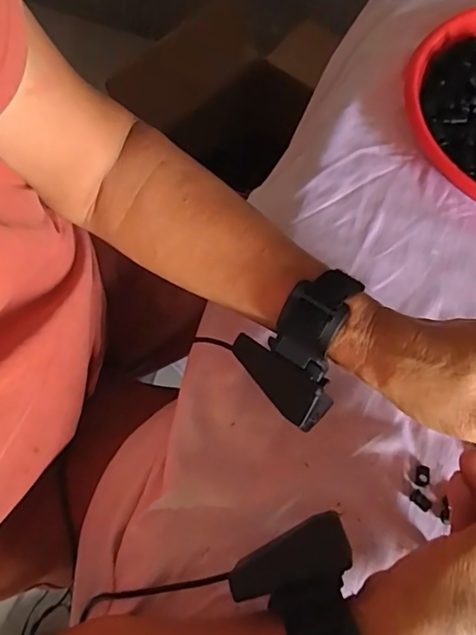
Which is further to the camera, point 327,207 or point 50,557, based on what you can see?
point 327,207

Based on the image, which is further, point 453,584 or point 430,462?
point 430,462

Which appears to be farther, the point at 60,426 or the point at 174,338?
the point at 174,338

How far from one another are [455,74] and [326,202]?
16.3cm

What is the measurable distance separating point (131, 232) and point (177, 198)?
45mm

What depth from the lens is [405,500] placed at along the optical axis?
340mm

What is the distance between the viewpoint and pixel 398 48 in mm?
490

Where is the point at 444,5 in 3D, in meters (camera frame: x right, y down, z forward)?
(0.204, -0.307, 0.499)

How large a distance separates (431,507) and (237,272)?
20.3cm

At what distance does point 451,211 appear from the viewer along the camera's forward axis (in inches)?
16.62

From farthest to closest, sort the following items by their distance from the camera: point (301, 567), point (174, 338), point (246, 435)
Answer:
point (174, 338)
point (246, 435)
point (301, 567)

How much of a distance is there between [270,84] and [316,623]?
2.728ft

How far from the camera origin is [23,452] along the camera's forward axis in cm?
31.0

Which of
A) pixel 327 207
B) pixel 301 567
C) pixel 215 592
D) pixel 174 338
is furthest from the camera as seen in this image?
pixel 174 338

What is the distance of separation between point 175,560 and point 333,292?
0.196 metres

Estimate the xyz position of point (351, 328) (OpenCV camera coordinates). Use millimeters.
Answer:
(64, 6, 285)

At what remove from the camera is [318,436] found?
355 mm

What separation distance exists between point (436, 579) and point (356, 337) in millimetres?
129

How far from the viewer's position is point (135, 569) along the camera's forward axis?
0.323m

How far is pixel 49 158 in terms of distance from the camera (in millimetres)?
295

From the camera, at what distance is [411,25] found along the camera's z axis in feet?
1.628

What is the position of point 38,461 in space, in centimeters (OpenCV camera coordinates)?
(-12.8, 9.2, 32.3)

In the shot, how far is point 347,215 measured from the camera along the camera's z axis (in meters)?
0.426
